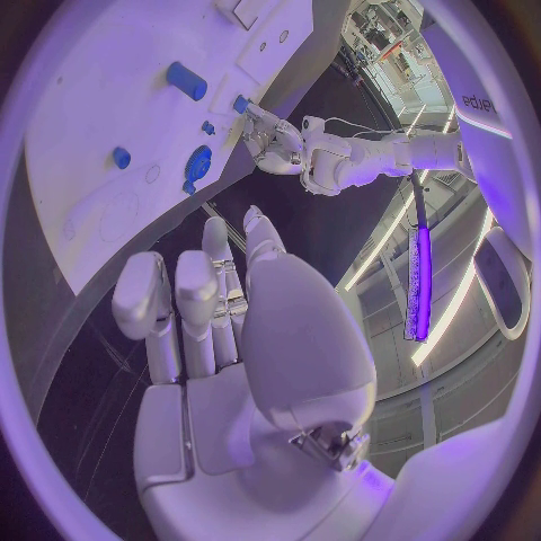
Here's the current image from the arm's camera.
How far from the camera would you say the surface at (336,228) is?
Approx. 108.6 centimeters.
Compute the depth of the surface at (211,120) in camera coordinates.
Approx. 19.3 centimeters.
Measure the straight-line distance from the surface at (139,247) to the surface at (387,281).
Approx. 322.0 centimeters.
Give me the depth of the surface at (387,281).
Approx. 227.4 centimeters.
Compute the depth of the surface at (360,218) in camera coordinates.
Approx. 103.7 centimeters.
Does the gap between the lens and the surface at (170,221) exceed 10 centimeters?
Yes.
